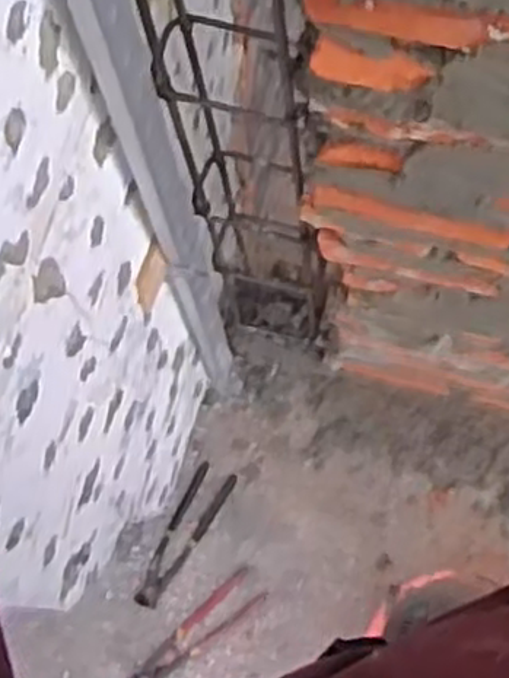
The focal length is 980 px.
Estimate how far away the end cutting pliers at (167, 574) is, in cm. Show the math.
Edges: (229, 474), (148, 608)
True size across the view ≈ 23.0 cm
Apparent size = √((229 - 148)² + (608 - 474)²) = 157 px
Depth = focal length × true size / apparent size = 980 × 23.0 / 157 = 143.6 cm
